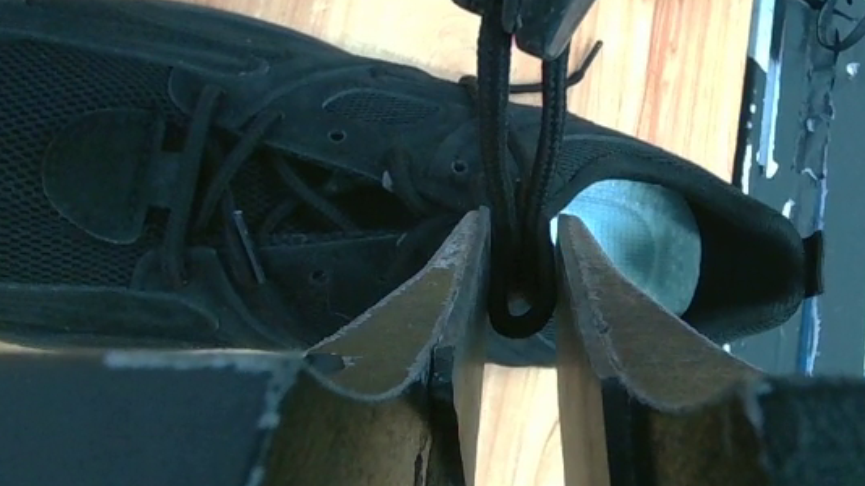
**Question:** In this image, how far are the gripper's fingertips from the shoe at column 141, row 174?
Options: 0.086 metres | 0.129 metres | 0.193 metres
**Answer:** 0.086 metres

